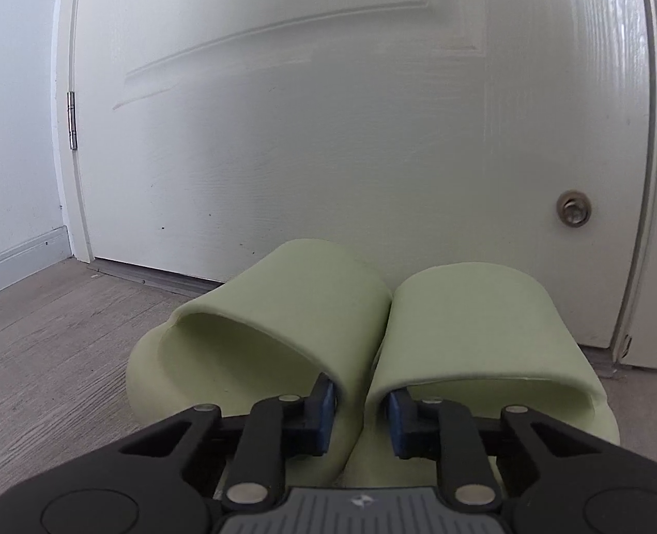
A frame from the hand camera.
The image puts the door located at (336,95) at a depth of 32 centimetres.
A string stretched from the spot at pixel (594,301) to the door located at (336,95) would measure 30 centimetres.
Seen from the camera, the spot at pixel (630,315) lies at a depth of 27 centimetres.
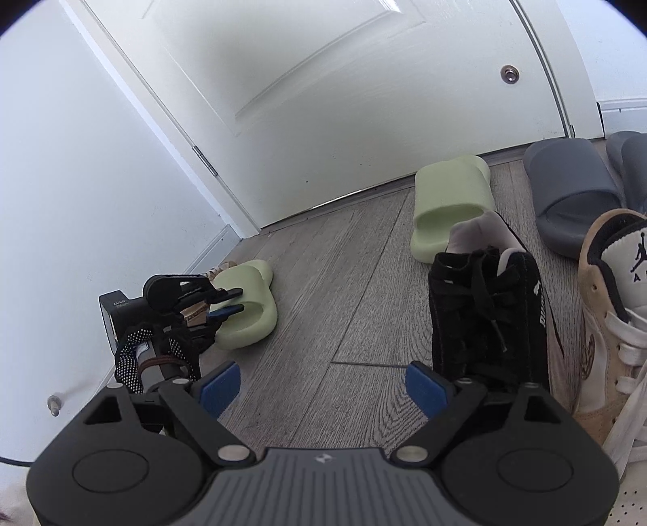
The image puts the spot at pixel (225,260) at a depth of 84 centimetres.
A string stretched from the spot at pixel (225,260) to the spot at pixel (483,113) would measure 73 centimetres.
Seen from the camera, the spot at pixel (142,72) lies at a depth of 51 centimetres.
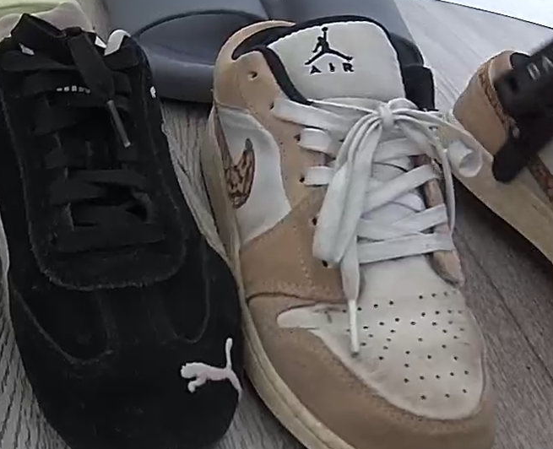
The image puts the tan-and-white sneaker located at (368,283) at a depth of 23 centimetres.
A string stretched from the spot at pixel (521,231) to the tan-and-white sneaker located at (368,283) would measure 14 centimetres.
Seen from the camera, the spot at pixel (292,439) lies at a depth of 23 centimetres.
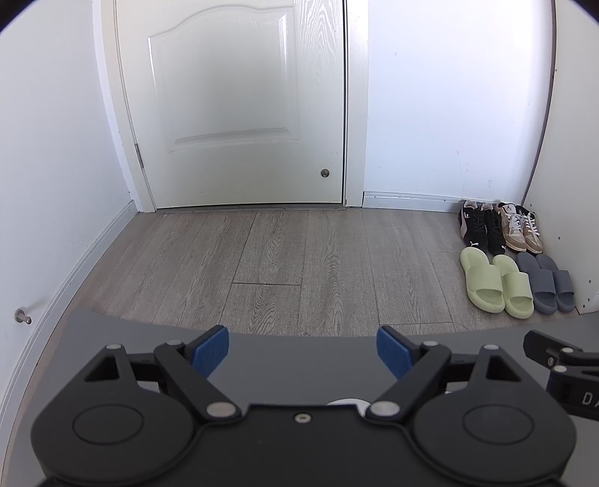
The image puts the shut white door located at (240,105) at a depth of 77 centimetres.
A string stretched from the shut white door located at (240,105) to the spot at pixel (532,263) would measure 109 centimetres.
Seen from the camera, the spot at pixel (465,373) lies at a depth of 8 centimetres.
